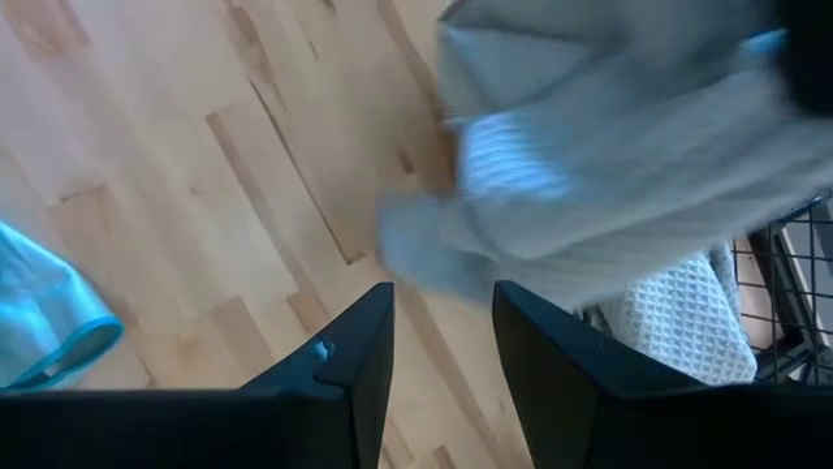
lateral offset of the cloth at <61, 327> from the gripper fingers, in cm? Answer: left by 26.4
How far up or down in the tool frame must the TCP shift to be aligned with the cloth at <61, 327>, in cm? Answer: down by 11.3
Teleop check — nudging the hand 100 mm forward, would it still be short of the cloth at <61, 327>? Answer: Yes.
